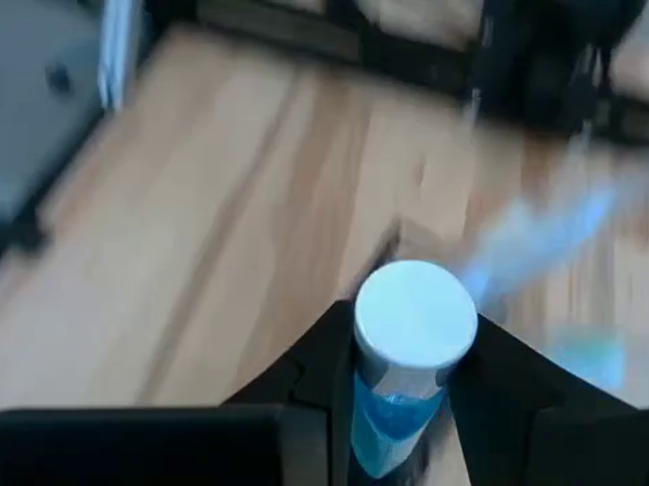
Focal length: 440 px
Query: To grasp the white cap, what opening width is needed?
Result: approximately 2.3 centimeters
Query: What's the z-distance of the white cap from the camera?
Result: approximately 8.1 centimeters
